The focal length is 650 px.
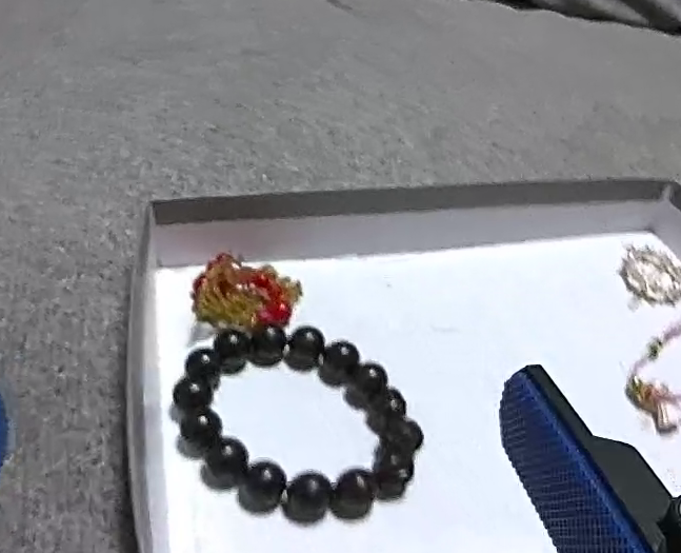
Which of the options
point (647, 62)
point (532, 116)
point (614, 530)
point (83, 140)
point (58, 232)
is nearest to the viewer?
point (614, 530)

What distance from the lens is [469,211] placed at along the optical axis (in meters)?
0.312

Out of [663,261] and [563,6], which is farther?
[563,6]

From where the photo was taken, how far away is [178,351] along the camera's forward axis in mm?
246

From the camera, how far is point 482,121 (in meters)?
0.447

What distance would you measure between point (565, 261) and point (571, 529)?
0.252m

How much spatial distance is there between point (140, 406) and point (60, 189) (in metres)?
0.173

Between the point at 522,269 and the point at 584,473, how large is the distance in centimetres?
23.8

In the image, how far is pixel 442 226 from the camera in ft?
1.023

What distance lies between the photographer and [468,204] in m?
0.310

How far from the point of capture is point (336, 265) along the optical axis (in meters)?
0.302

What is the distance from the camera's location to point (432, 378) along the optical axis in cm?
25.5

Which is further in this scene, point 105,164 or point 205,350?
point 105,164

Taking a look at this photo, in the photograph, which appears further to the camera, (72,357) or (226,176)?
(226,176)

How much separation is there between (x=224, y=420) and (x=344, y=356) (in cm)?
5.1

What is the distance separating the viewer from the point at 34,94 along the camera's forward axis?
0.393 m

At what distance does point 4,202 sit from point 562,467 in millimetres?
298

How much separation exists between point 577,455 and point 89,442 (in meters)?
0.169

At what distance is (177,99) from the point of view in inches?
16.20

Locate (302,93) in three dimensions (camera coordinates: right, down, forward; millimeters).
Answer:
(-26, -130, 447)

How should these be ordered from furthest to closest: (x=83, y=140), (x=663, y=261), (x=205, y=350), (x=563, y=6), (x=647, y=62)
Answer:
1. (x=563, y=6)
2. (x=647, y=62)
3. (x=83, y=140)
4. (x=663, y=261)
5. (x=205, y=350)

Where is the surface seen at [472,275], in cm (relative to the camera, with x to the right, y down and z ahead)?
(6.3, 0.0, 30.7)

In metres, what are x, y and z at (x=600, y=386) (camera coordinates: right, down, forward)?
(0.111, 0.048, 0.259)
